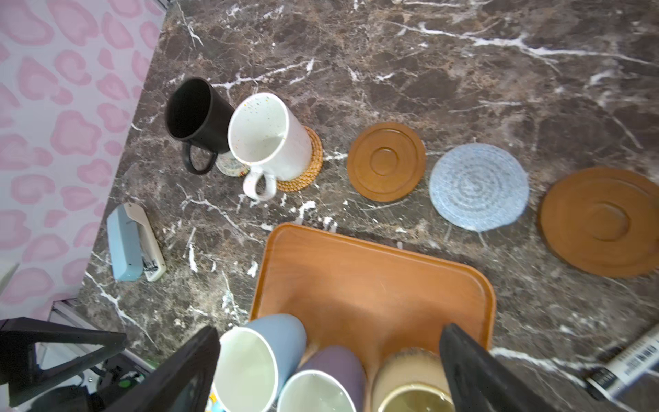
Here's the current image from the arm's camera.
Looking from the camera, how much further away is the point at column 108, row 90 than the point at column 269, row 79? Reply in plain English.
Along the depth axis, the point at column 108, row 90 lies beyond the point at column 269, row 79 by 111 millimetres.
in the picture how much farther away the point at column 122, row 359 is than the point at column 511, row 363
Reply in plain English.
From the camera, the point at column 122, row 359 is more distant than the point at column 511, row 363 by 165 millimetres.
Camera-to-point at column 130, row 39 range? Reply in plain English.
In camera coordinates, the point at column 130, row 39 has a depth of 558 millimetres.
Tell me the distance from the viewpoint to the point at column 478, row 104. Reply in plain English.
Along the camera's viewing axis, the point at column 478, row 104 is 310 millimetres out.
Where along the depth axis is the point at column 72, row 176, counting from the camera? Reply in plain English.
The estimated depth of the point at column 72, row 176 from the camera is 510 millimetres.
